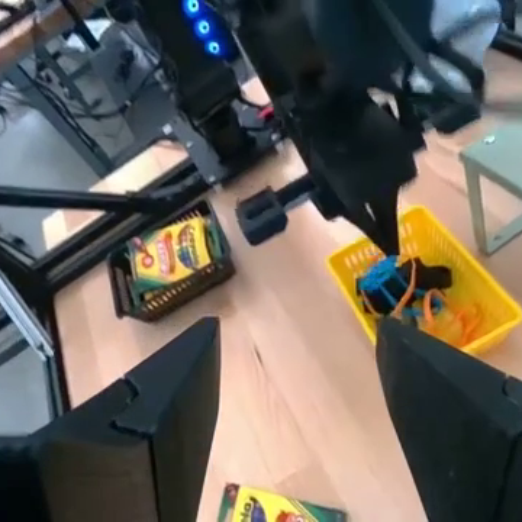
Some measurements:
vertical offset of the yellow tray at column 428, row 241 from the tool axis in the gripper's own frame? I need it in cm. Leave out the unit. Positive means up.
-10
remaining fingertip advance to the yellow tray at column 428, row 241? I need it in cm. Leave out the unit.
36
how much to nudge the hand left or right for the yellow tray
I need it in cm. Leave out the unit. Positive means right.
16
